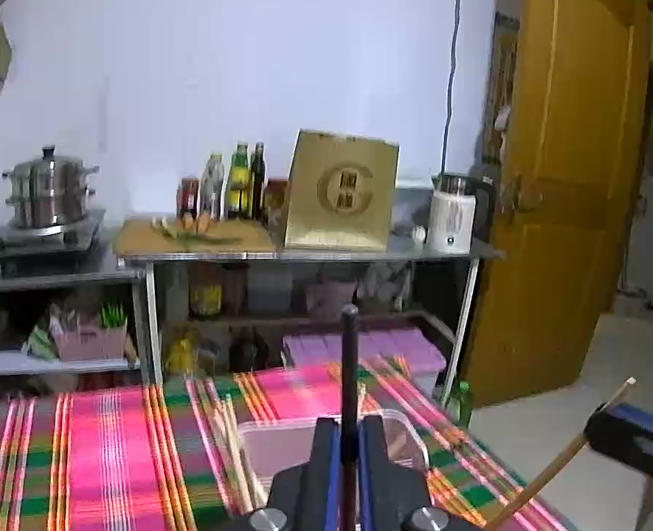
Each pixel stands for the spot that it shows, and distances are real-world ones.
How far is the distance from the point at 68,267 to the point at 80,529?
85.9 centimetres

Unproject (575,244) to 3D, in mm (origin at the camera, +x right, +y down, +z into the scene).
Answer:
(1032, -107, 1689)

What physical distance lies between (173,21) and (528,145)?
50.76 inches

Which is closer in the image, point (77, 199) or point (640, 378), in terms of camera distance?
point (77, 199)

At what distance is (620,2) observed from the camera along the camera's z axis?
54.04 inches

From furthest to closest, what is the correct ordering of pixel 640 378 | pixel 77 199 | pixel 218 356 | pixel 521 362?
pixel 640 378 > pixel 521 362 > pixel 218 356 > pixel 77 199

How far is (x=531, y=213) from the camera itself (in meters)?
1.532

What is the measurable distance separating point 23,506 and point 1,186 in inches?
53.15

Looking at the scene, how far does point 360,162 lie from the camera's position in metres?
1.202

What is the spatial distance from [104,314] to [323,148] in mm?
736

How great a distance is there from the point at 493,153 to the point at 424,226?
1.802 feet

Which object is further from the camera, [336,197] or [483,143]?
[483,143]

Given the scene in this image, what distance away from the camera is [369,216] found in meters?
1.274

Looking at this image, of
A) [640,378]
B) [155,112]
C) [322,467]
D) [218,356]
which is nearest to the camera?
[322,467]

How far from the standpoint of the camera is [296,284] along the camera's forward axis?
165.7cm

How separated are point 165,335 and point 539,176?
56.83 inches

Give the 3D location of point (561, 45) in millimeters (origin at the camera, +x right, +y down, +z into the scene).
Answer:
(835, -826, 1355)

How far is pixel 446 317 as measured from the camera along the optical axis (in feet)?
5.447

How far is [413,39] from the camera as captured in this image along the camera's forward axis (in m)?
1.581

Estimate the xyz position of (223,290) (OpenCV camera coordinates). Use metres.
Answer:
(-0.353, 0.083, 1.538)

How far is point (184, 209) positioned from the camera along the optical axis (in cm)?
150.7

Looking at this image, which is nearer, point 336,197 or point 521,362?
point 336,197

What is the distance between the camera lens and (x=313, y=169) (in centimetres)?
119.1
